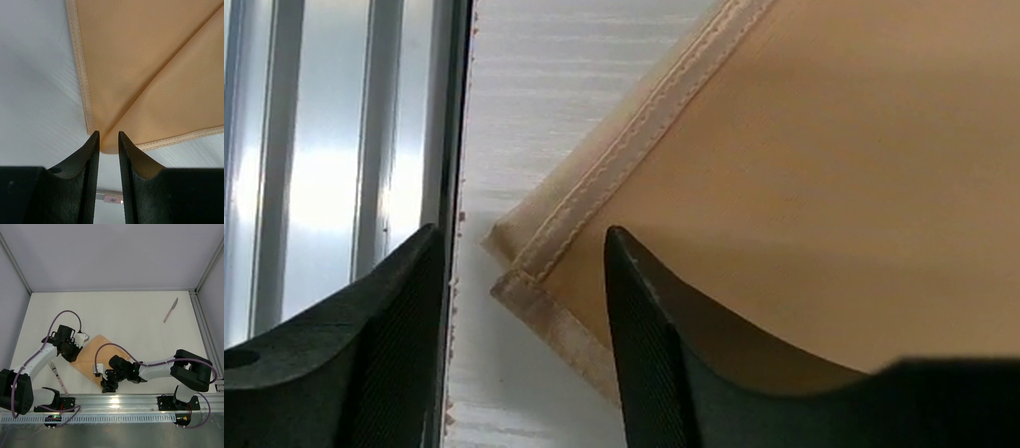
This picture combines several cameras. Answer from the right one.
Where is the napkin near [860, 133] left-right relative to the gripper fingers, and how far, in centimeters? 7.5 centimeters to the right
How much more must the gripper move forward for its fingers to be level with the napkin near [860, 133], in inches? 0.6 inches
